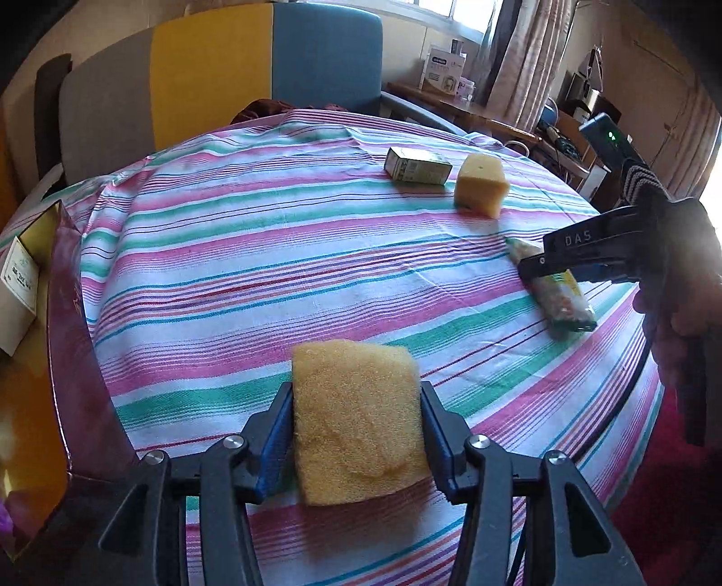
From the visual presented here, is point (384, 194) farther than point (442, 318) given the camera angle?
Yes

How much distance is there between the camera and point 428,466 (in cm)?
9.0

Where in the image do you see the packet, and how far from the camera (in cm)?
(564, 307), 17.9 cm

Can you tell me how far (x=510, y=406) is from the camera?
13.6cm

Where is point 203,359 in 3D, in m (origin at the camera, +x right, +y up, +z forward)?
(-0.078, -0.024, 0.127)

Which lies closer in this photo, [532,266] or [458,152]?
[532,266]

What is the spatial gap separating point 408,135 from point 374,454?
483mm

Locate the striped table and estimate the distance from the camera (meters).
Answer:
(271, 271), 0.173 meters

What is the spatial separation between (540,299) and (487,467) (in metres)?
0.19

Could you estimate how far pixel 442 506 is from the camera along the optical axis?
100 millimetres

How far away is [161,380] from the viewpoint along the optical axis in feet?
0.37

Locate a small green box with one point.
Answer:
(418, 167)

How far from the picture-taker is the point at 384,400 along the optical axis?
10.1cm

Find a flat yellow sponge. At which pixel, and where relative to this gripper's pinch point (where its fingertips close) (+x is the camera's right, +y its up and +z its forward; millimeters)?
(357, 424), offset (1, -5, -37)

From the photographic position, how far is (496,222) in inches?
10.51

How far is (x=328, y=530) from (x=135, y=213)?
28.5 cm

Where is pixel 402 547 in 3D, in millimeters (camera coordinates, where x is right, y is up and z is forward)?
(20, -101, 86)

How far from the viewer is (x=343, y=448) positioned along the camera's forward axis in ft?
0.29

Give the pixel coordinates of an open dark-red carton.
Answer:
[68, 316]

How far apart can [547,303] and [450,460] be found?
0.616 ft

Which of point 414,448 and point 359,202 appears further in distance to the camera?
point 359,202

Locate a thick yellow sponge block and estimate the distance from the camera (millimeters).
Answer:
(481,183), 238 millimeters

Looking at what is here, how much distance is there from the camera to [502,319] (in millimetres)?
178
